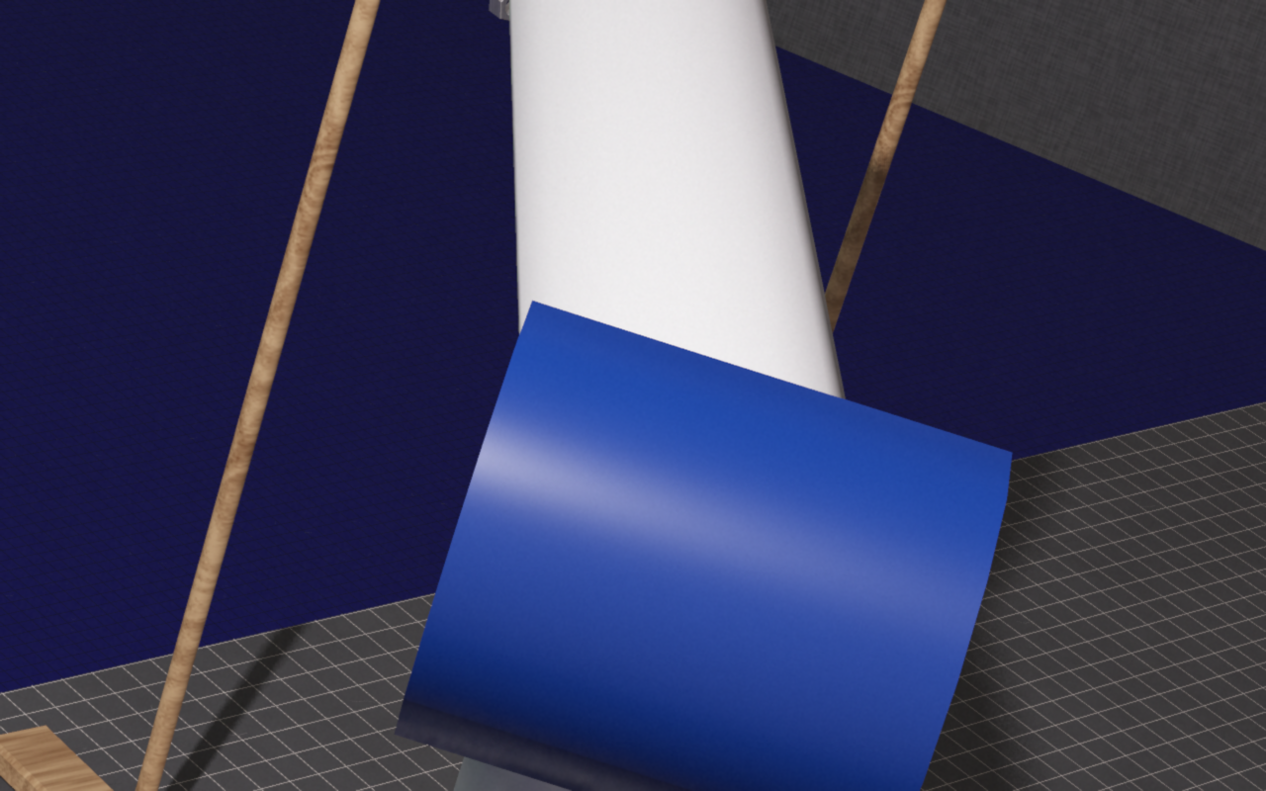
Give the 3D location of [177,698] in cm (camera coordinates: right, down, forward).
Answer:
(-17.3, 11.5, 170.5)

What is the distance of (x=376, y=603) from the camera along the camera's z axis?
356.2 centimetres

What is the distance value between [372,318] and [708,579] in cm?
319.5

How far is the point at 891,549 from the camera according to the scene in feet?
2.704

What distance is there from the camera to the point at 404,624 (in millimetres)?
1967

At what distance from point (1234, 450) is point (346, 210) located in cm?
191.7

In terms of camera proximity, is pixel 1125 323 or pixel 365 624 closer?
pixel 365 624

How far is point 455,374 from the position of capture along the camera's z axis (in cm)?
395.5

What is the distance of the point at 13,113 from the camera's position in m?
4.169

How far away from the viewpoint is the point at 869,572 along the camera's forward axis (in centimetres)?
82.3

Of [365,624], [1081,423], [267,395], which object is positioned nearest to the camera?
[267,395]

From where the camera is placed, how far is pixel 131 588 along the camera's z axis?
136.80 inches

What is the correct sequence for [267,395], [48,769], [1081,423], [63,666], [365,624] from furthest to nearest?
1. [1081,423]
2. [63,666]
3. [365,624]
4. [48,769]
5. [267,395]

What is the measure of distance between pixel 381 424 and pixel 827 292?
199.8 cm

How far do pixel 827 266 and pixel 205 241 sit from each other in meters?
0.669

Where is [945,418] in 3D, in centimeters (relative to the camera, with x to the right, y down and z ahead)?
(28.9, 2.2, 415.9)

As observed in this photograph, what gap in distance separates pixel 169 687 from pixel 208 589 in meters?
0.046

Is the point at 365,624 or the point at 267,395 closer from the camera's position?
the point at 267,395

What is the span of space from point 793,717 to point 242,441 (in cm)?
85.0

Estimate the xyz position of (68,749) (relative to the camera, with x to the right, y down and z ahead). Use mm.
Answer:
(-224, 141, 1781)

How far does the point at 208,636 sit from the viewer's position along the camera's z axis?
3.445 meters

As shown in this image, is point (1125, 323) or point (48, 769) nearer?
point (48, 769)

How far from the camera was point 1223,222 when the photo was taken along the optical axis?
4751 mm
